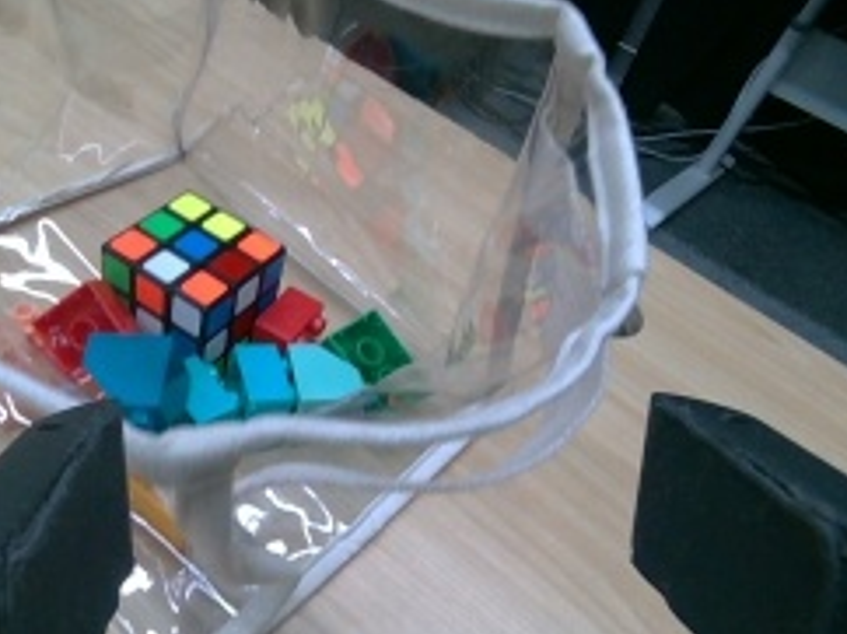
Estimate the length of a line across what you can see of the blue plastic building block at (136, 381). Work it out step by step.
Real size ≈ 3.1 cm
Edge pixels: (99, 381), (183, 381)
Size in the image = 183 - 99 = 84 px
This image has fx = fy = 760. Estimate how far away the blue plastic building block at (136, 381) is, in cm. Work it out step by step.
Depth = focal length · real size / size in the image = 760 · 3.1 / 84 = 28.0 cm
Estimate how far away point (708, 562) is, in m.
0.084
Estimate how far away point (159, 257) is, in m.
0.309
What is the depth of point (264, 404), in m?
0.306
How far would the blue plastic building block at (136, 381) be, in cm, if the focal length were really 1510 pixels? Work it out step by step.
Depth = focal length · real size / size in the image = 1510 · 3.1 / 84 = 55.7 cm
